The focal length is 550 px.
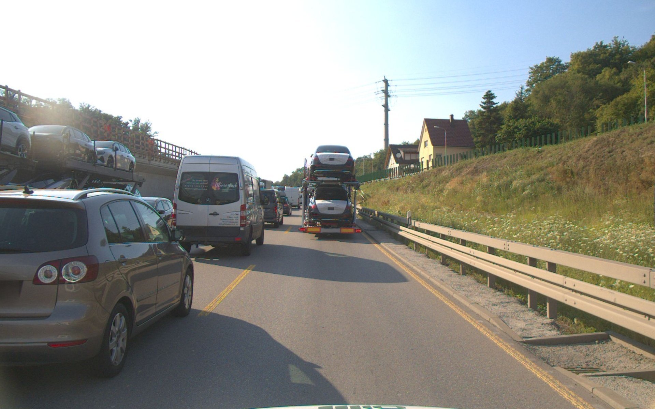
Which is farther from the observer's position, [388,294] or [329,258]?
[329,258]

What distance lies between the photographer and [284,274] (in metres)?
11.7

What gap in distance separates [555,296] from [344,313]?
110 inches

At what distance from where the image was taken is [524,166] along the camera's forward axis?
4198cm

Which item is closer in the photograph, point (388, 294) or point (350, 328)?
point (350, 328)

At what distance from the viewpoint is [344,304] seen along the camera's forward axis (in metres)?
8.45

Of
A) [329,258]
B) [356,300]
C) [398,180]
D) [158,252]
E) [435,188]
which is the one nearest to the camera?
[158,252]

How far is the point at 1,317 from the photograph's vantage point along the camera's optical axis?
3735mm

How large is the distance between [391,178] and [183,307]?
7234 centimetres

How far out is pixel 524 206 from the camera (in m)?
31.9

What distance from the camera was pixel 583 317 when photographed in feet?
23.3

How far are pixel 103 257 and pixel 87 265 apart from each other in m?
0.40

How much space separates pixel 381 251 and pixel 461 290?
7866 millimetres

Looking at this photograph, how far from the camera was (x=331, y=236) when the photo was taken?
2424cm

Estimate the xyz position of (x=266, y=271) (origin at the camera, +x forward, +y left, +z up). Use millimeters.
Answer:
(12272, 1478, -1490)

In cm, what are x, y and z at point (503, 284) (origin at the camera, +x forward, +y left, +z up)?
(1032, -319, -149)

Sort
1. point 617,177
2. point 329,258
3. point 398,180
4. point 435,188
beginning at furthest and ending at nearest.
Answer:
point 398,180, point 435,188, point 617,177, point 329,258

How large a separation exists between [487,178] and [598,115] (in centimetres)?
3143

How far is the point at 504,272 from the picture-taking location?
860 cm

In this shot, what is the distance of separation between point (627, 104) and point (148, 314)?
181ft

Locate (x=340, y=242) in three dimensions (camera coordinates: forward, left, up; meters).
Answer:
(20.53, -0.30, -1.47)

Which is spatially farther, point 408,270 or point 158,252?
point 408,270

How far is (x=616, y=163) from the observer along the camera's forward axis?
29.3 meters
